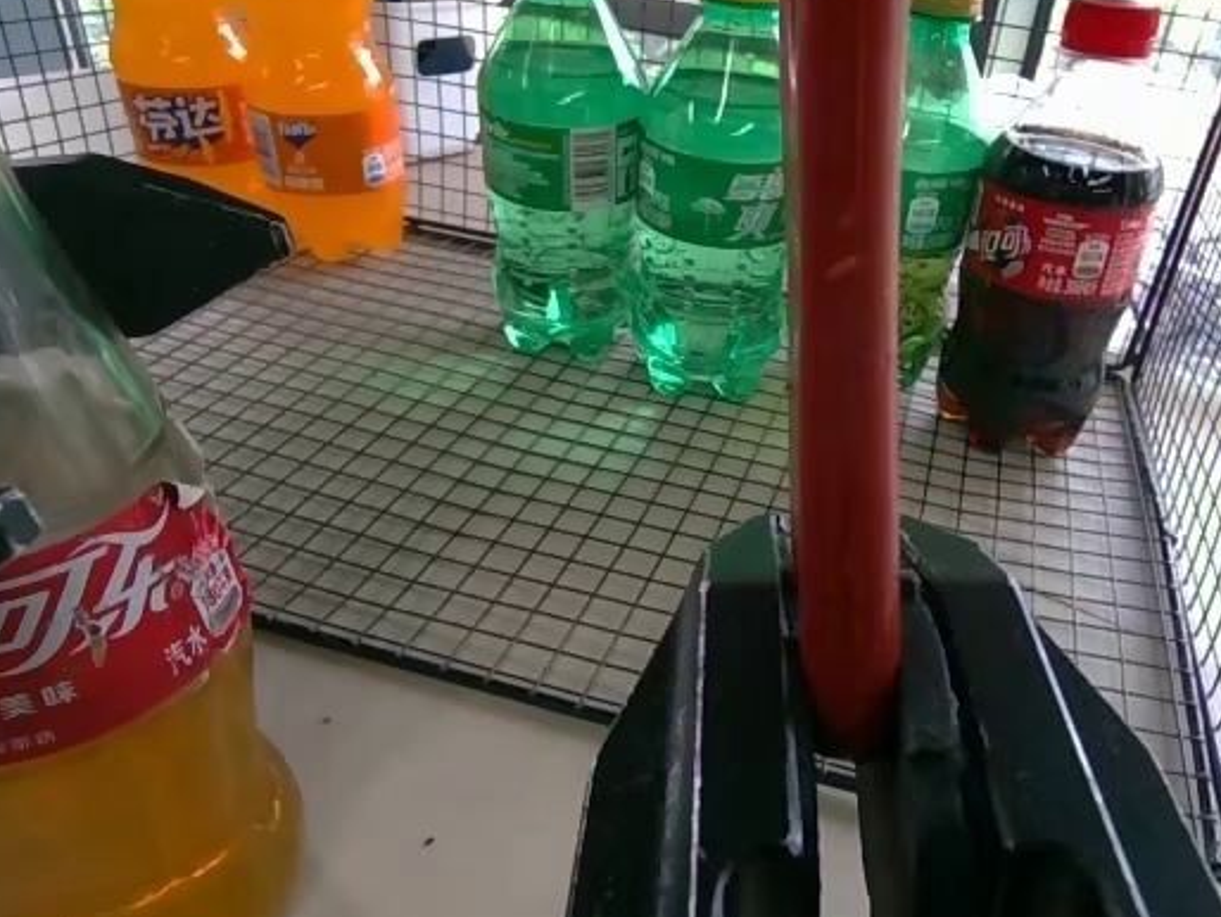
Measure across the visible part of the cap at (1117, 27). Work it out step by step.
Actual span ≈ 2.8 cm
Endpoints: (1064, 17), (1155, 35)
Span in pixels = √((1155 - 1064)² + (35 - 17)²) = 93 px
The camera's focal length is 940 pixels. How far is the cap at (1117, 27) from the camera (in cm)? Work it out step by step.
Distance = focal length · actual span / span in pixels = 940 · 2.8 / 93 = 28.3 cm
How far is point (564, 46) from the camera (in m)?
0.320
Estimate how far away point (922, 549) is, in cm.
7.9
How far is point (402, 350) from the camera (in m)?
0.376
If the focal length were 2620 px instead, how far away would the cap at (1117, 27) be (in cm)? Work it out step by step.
Distance = focal length · actual span / span in pixels = 2620 · 2.8 / 93 = 78.9 cm
